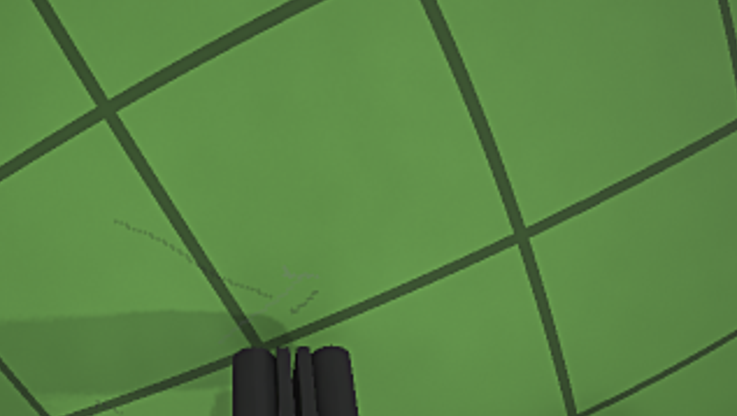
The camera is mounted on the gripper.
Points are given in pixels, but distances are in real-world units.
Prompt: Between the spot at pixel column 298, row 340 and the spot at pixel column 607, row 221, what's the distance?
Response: ~0.059 m

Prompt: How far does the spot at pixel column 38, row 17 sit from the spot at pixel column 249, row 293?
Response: ~0.057 m

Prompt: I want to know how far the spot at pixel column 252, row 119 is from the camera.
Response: ~0.089 m

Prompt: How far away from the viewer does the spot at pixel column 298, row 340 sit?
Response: ~0.106 m

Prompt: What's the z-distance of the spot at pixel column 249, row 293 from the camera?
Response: ~0.101 m

